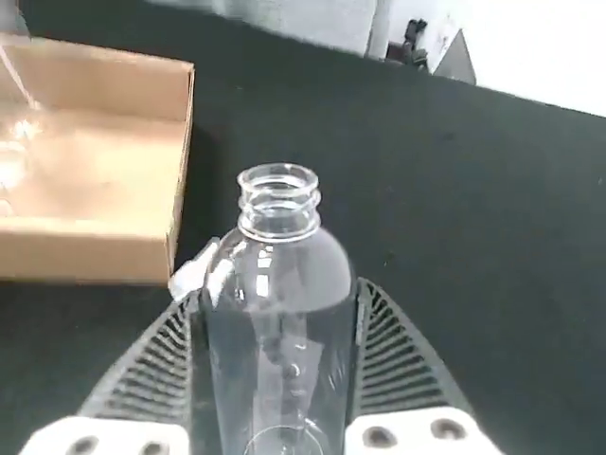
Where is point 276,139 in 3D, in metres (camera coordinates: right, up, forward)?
(-0.017, 0.069, 0.354)

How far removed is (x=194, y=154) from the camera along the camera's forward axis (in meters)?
0.327

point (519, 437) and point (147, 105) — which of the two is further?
point (147, 105)

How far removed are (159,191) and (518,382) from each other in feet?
0.876

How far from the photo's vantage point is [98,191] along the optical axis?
297 millimetres

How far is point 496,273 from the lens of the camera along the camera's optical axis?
31.2 centimetres

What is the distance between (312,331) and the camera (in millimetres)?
112

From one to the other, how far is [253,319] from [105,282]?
185 millimetres

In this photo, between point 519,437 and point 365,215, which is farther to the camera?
point 365,215

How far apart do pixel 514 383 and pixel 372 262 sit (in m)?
0.114

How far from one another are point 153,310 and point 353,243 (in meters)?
0.141

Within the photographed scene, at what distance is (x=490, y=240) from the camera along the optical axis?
329mm

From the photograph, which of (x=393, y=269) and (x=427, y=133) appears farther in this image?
(x=427, y=133)

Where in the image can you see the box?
[94, 257]

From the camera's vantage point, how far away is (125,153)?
32.0 centimetres

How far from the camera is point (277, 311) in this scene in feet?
0.354

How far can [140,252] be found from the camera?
0.238 metres

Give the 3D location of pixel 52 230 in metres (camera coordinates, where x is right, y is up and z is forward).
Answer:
(-0.123, -0.004, 0.218)

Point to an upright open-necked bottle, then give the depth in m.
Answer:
(276,283), 0.109 m
